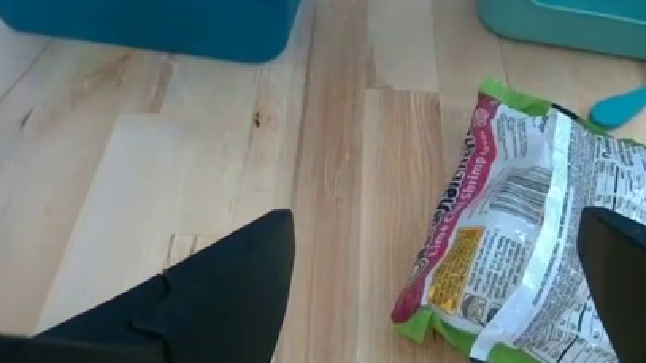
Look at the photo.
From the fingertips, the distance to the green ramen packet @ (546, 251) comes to 10.9 centimetres.
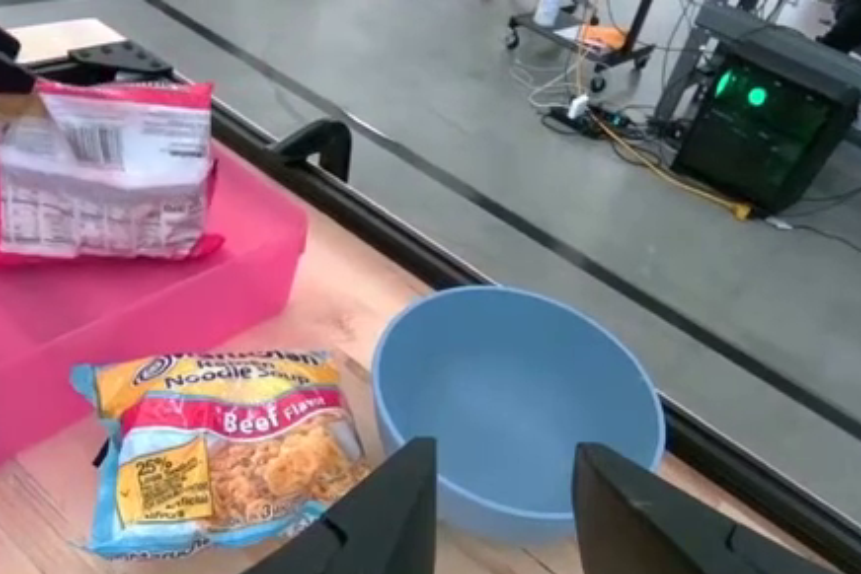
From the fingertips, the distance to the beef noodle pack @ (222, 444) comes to 21.1 centimetres.
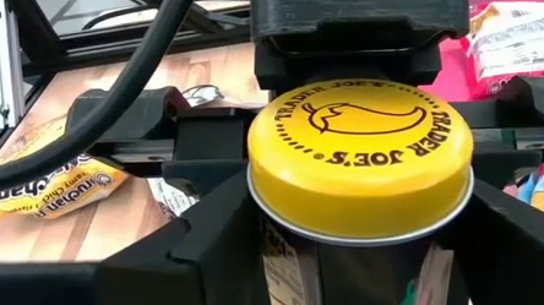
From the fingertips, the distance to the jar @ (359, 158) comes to 3.7 centimetres.
